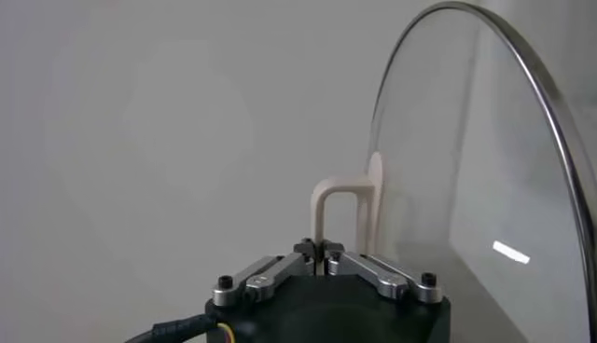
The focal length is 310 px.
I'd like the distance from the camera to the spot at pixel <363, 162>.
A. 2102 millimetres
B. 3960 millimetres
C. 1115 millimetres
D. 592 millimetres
D
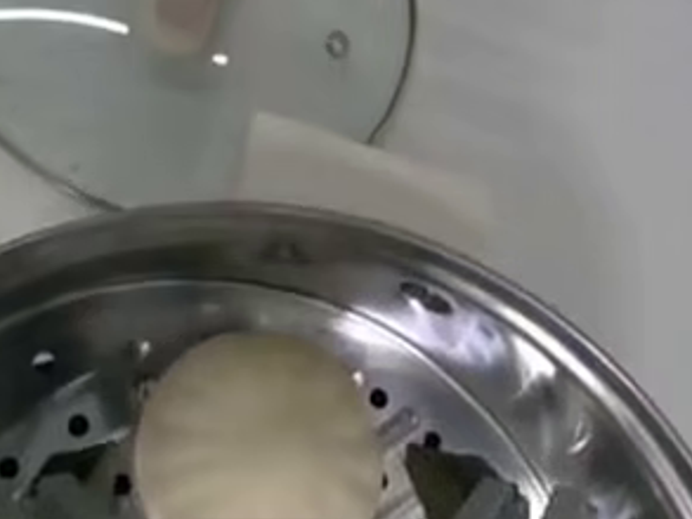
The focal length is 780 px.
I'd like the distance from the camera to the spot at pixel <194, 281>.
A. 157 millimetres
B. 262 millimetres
B
